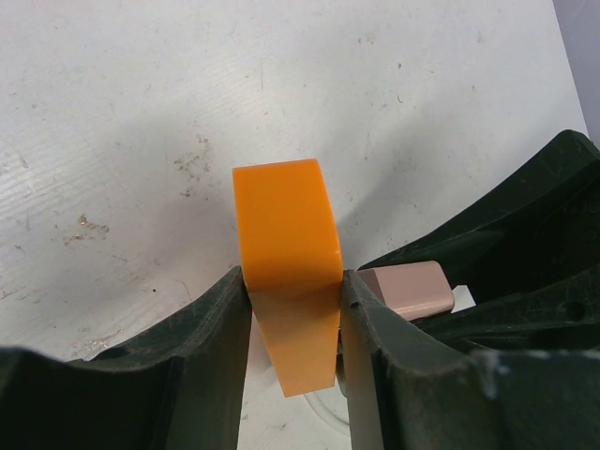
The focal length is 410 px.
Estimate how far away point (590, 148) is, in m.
0.173
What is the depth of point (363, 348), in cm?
8.3
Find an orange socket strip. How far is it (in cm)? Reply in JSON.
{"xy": [291, 257], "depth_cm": 12.3}
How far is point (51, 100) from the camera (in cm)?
19.9
